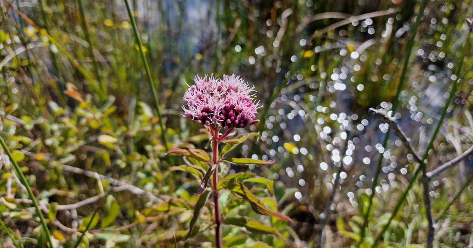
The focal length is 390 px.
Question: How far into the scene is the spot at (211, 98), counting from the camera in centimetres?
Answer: 27.2

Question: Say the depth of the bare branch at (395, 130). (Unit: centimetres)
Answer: 30.1

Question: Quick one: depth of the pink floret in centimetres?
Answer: 26.9

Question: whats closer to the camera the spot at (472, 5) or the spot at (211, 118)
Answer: spot at (211, 118)

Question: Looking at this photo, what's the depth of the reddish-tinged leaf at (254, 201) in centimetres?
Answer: 26.7

